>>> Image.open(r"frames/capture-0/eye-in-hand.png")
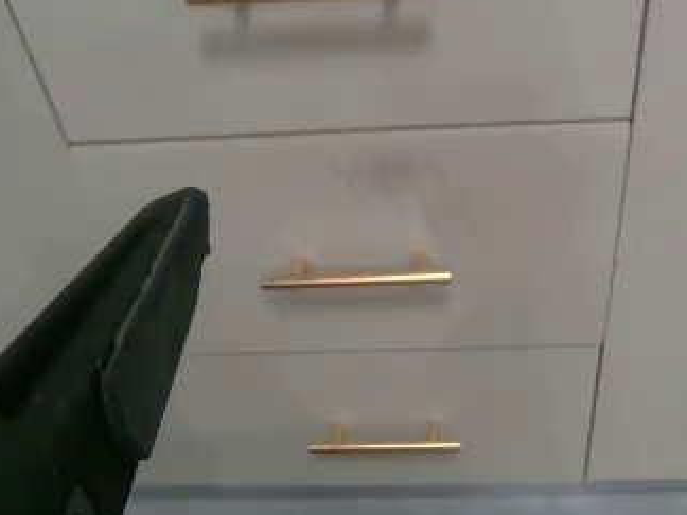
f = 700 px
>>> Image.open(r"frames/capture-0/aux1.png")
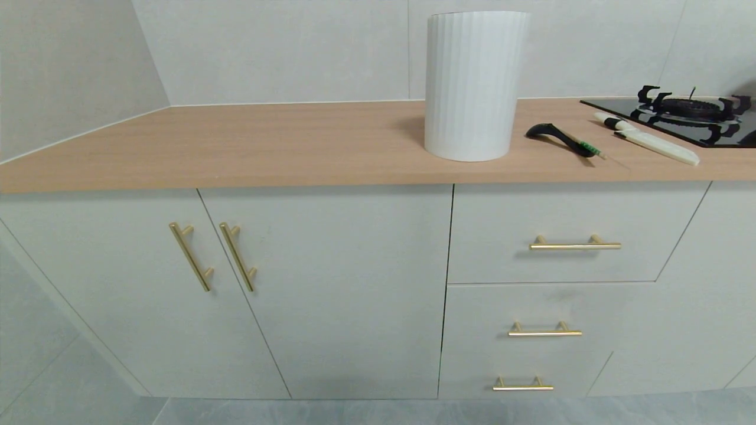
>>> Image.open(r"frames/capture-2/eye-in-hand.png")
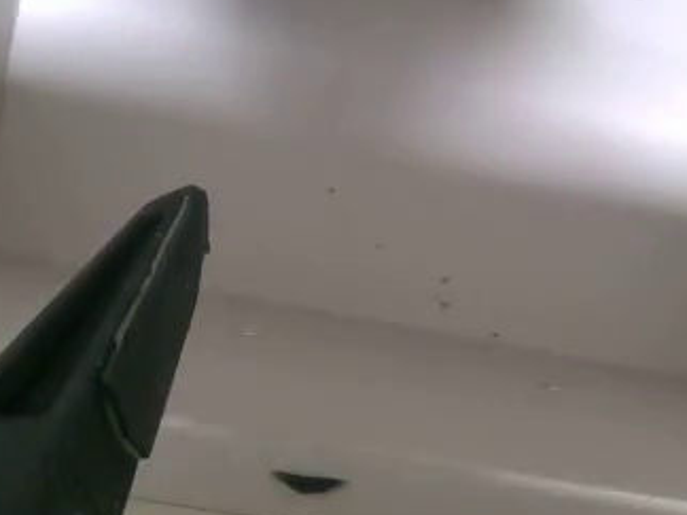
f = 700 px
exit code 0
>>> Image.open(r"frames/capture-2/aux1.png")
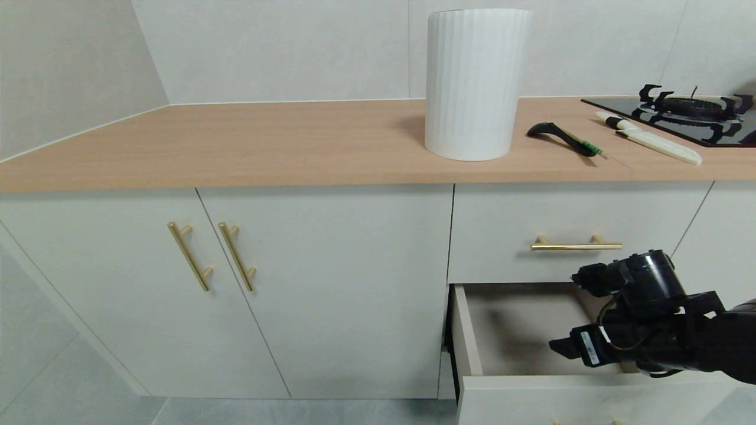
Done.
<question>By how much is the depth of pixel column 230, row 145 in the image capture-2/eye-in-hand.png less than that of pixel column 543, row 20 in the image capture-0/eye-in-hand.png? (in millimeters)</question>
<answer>99</answer>
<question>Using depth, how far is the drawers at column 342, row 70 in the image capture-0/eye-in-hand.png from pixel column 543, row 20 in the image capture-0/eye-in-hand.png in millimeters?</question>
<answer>128</answer>
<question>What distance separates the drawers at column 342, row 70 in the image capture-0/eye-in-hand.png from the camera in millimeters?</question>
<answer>431</answer>
